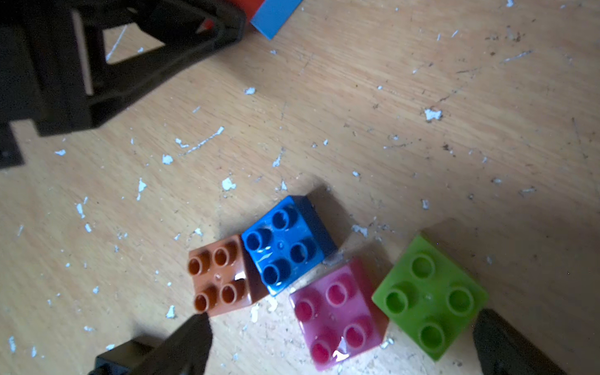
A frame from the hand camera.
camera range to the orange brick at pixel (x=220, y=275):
143 millimetres
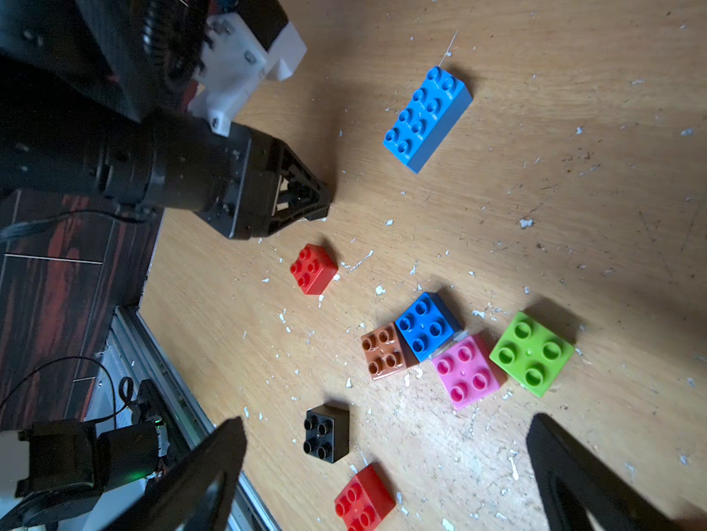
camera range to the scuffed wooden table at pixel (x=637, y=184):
145 millimetres
